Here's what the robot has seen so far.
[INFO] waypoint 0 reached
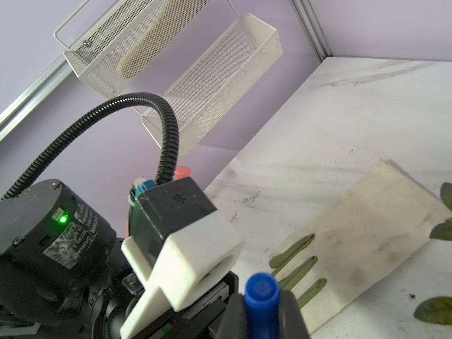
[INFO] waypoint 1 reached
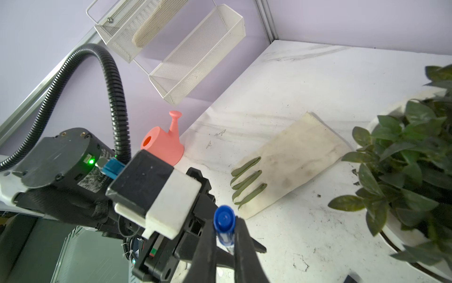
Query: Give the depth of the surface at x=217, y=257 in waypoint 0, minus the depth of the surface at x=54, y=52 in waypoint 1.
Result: -0.331 metres
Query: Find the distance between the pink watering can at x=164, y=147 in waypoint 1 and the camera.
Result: roughly 0.543 metres
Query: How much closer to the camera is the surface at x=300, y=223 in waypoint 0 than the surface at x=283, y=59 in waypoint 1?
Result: 0.152 metres
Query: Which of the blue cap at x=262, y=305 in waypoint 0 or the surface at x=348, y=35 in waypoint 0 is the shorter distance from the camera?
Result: the blue cap at x=262, y=305 in waypoint 0
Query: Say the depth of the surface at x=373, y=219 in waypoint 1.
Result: roughly 0.120 metres
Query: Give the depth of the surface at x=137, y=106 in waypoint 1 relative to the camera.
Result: roughly 0.590 metres
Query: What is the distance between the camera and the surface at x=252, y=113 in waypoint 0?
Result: roughly 0.704 metres
